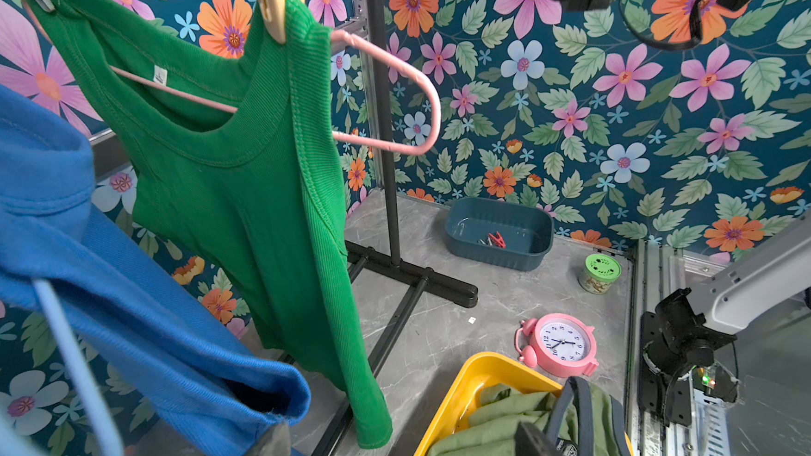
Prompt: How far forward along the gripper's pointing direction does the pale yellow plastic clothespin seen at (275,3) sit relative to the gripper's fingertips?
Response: That'd be 11.0 cm.

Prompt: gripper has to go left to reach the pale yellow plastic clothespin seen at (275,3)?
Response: yes

